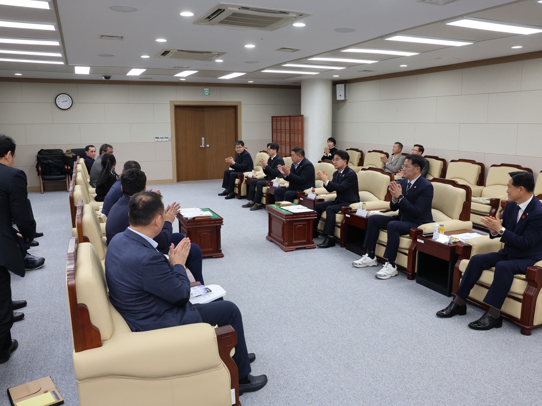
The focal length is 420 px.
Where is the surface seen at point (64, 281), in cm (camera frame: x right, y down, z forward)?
(-225, 86, 459)

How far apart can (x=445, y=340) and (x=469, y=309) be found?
73 centimetres

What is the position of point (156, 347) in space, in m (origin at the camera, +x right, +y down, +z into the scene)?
(-0.58, 0.74, 2.13)

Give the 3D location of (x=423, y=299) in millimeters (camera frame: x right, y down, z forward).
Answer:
(1517, 961, 4134)

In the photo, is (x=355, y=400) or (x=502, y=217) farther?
(x=502, y=217)

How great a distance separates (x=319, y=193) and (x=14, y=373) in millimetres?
4873

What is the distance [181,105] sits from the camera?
1192 cm

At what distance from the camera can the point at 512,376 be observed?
9.34 ft

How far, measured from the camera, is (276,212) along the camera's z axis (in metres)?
5.84

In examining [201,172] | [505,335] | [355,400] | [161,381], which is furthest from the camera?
[201,172]

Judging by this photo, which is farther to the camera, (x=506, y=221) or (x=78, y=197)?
(x=78, y=197)

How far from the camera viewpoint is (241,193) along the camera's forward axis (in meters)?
9.31

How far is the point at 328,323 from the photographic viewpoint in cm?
364

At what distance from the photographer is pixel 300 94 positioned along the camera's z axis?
1321cm

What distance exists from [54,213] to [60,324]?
5.12 metres

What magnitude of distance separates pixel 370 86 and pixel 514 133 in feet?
13.4

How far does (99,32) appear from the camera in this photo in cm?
516

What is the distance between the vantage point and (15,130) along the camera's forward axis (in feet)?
34.1

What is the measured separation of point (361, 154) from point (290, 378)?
8.45 meters

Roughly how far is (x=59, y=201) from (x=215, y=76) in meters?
4.67

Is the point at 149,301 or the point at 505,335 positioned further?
the point at 505,335

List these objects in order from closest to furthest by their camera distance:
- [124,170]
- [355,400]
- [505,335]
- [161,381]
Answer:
1. [161,381]
2. [355,400]
3. [505,335]
4. [124,170]

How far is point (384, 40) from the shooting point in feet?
18.4
